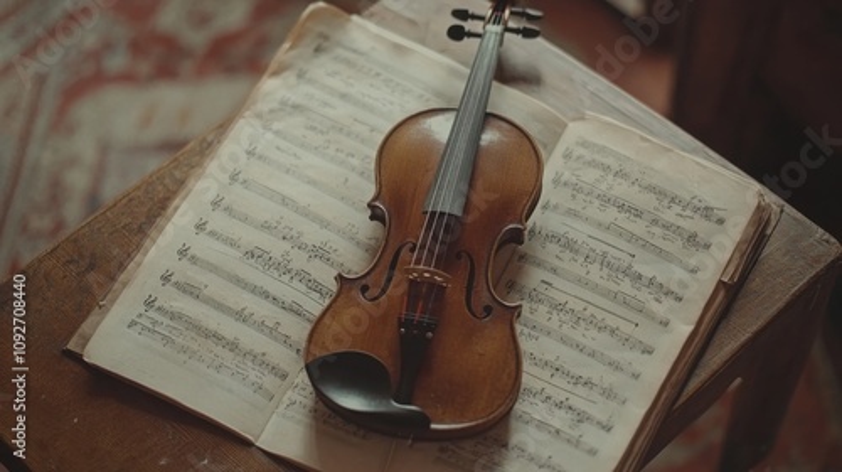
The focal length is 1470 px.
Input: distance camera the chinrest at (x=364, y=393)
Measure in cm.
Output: 135.1 cm
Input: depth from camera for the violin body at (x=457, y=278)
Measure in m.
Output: 1.411 m
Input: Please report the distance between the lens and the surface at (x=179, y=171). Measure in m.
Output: 1.584 m
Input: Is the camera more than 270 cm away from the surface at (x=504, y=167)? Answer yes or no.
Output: no
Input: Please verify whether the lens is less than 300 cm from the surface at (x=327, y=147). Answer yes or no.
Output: yes
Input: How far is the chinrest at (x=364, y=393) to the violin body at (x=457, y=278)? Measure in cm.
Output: 14.8 cm
